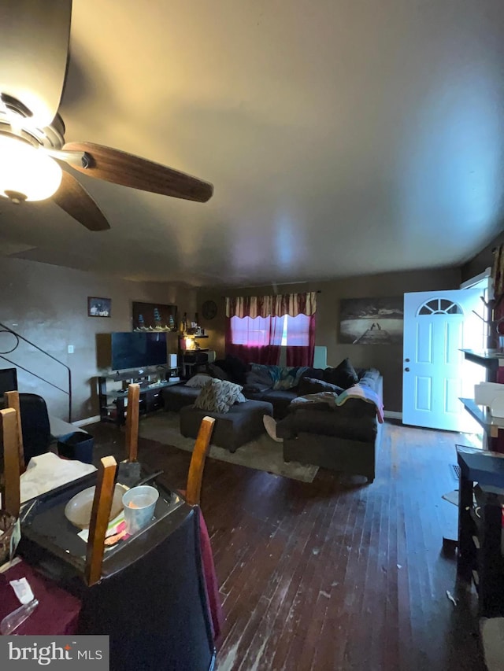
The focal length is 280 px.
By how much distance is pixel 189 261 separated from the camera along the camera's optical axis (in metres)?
3.72

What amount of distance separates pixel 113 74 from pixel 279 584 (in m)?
2.52

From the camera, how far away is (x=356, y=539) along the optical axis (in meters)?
2.00

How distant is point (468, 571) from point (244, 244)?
2.99 metres

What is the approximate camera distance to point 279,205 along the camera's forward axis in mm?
2041

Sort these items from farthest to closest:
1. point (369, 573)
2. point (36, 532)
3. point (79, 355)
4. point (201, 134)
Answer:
point (79, 355), point (369, 573), point (201, 134), point (36, 532)

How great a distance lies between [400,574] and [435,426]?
2.91 m

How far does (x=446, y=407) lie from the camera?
399 cm

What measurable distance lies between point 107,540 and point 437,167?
2.28 m

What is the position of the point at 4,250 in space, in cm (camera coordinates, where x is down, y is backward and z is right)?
(-97, -323, -282)

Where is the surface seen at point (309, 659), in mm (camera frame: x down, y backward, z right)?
(1449, -1268, 255)

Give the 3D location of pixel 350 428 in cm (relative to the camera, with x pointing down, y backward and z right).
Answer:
(89, -272, 95)

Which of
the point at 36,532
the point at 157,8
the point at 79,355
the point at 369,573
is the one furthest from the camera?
the point at 79,355

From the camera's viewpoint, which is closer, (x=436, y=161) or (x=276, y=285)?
(x=436, y=161)

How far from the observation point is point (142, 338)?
195 inches

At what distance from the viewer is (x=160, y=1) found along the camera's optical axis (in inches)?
29.7

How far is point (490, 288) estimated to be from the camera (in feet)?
9.71

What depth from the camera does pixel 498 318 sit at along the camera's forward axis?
252 centimetres

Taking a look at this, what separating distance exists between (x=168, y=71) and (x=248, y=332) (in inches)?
205

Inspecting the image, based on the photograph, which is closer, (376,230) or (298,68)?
(298,68)

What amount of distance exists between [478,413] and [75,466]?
2.66 metres

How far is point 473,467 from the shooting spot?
1.55 metres

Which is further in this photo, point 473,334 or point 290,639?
point 473,334
